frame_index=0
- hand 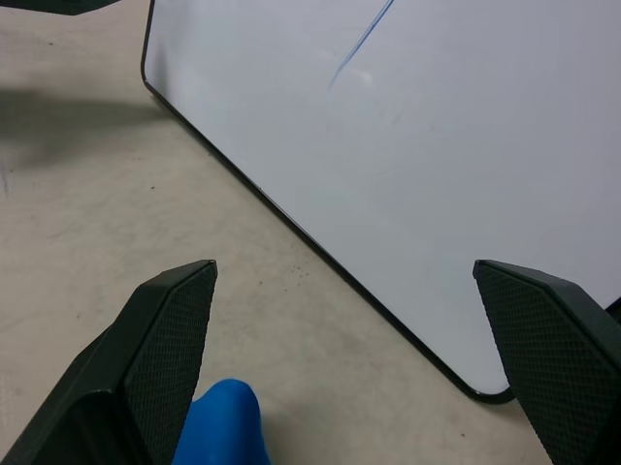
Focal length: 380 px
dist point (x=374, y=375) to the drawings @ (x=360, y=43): 14.6 cm
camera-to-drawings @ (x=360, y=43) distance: 17.1 cm
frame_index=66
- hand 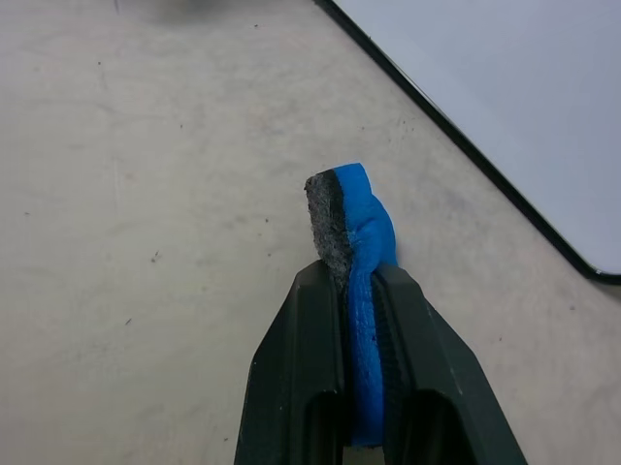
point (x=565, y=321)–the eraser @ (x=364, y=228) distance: 8.5 cm
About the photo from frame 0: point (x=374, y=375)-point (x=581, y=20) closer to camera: point (x=581, y=20)
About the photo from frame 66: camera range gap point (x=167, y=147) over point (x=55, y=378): 4.6 cm
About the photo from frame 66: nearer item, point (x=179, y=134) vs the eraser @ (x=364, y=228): the eraser @ (x=364, y=228)
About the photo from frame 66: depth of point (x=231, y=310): 11.4 cm
